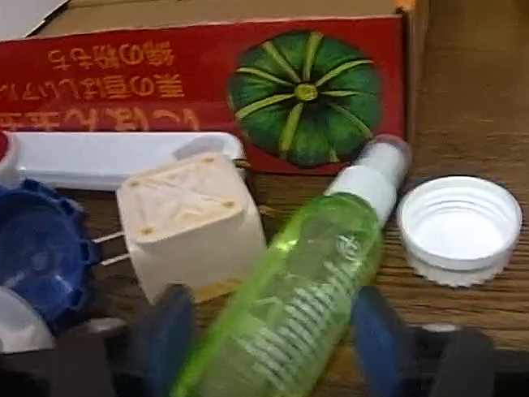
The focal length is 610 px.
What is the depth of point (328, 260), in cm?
17.4
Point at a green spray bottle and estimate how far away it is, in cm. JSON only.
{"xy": [283, 317], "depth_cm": 16.0}
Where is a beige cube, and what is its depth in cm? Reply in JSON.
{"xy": [187, 220], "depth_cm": 19.0}
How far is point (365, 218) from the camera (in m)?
0.188
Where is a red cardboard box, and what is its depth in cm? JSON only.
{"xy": [126, 73], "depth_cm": 24.1}
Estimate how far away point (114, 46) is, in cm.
23.4
